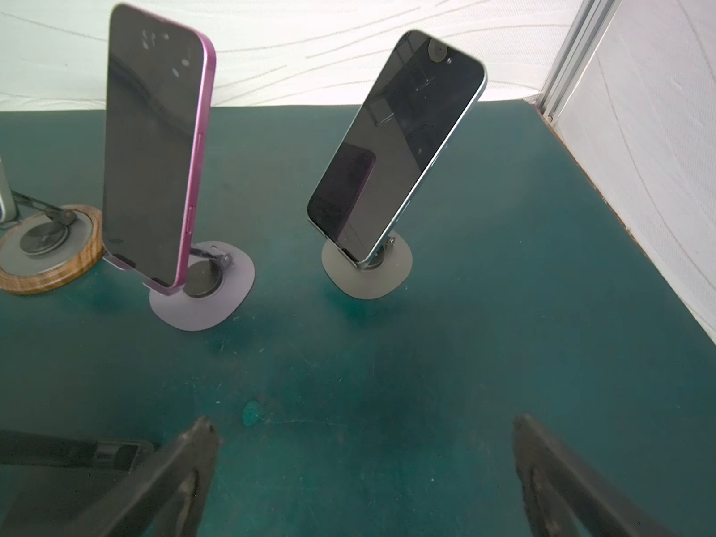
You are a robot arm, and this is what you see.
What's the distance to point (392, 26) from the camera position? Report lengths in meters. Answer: 0.389 meters
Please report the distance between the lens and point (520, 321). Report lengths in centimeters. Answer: 25.8 centimeters
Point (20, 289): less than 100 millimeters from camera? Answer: no
